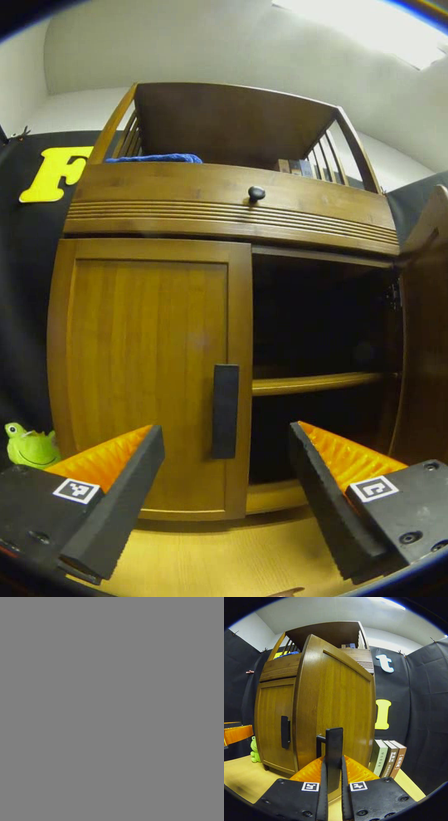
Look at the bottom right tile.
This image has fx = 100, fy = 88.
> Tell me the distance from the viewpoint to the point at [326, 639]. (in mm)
663 millimetres
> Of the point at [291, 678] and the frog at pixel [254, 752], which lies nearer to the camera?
the point at [291, 678]
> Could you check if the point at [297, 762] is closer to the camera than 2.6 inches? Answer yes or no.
no
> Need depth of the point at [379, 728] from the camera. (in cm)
90.3 centimetres
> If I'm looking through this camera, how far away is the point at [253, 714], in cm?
84.1 centimetres
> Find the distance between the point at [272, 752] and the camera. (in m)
0.373 metres
